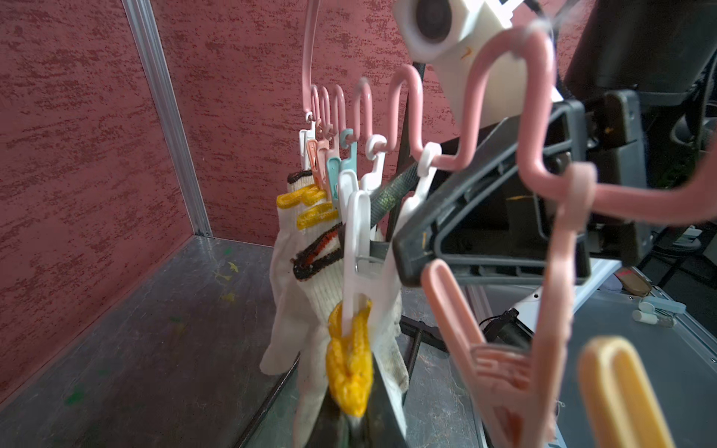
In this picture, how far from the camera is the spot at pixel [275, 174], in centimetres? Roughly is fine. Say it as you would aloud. Sixty-six centimetres.
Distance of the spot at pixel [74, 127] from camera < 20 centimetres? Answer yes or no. No.
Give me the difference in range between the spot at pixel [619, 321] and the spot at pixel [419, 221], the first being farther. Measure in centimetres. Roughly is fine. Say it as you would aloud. Fifty-one centimetres.
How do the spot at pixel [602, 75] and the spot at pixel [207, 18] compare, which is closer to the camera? The spot at pixel [602, 75].
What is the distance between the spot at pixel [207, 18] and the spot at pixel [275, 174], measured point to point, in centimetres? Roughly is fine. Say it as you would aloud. Thirty-two centimetres.
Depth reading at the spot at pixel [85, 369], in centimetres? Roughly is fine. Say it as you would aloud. Forty-two centimetres.
